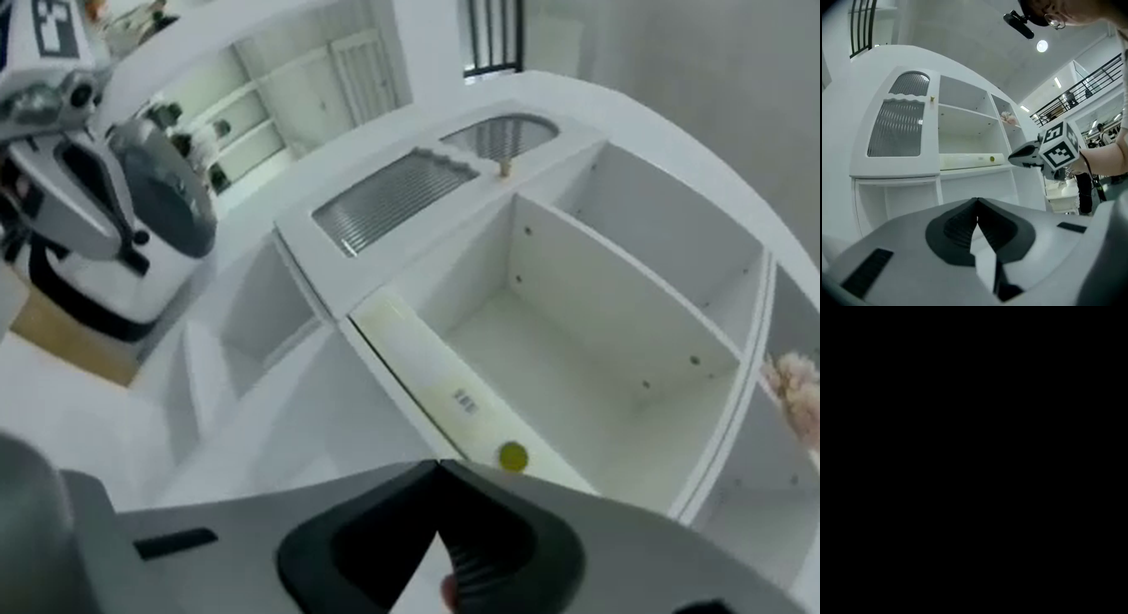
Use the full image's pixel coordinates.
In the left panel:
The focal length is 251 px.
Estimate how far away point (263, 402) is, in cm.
28.3
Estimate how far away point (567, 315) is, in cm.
42.1
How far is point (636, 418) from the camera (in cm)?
36.2
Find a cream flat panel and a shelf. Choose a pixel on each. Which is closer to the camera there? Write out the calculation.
Cream flat panel: pixel (429, 366), depth ~ 23.7 cm
Shelf: pixel (580, 357), depth ~ 43.8 cm
Depths: 23.7 < 43.8
Answer: cream flat panel
